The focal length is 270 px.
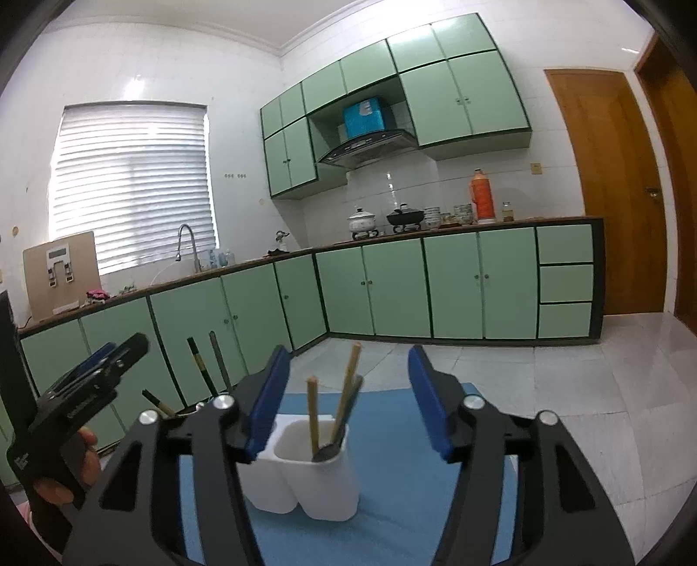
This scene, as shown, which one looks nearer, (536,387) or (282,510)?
(282,510)

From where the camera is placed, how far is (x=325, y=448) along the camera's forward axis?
0.695 feet

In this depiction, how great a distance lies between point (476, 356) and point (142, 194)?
8.442 ft

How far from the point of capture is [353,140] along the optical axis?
1791 millimetres

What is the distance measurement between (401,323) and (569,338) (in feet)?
3.882

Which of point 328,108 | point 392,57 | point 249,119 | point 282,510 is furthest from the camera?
point 249,119

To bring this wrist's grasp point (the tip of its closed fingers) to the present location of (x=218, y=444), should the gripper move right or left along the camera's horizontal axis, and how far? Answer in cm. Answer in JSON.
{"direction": "left", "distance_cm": 4.0}

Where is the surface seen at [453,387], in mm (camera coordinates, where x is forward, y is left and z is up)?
(94, -40, -40)

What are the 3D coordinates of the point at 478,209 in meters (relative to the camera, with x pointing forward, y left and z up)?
(1.439, -0.774, 0.463)

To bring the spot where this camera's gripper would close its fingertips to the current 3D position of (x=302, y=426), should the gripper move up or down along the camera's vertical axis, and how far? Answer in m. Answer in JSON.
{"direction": "down", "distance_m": 0.123}

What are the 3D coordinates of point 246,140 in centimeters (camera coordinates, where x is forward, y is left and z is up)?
(221.3, 101.9, 142.9)

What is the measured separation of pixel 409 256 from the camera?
5.662ft

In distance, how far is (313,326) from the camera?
217.0 cm

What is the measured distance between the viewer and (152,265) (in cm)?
155.9

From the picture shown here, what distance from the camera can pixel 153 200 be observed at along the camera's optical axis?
1.547m

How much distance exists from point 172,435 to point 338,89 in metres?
2.362

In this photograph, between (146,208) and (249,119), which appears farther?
(249,119)

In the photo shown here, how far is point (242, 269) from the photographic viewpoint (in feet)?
5.350

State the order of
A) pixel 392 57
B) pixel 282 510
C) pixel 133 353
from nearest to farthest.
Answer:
pixel 133 353, pixel 282 510, pixel 392 57

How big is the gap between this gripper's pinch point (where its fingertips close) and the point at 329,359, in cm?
182.3

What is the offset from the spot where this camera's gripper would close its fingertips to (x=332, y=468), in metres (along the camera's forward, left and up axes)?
(0.082, 0.018, -0.136)

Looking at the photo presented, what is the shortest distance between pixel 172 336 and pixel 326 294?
50.59 inches

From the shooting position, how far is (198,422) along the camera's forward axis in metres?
0.070

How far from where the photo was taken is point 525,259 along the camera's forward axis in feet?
4.252

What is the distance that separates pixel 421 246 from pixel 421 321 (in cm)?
51.3

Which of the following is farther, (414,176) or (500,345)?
(414,176)

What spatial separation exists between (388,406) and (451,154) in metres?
1.892
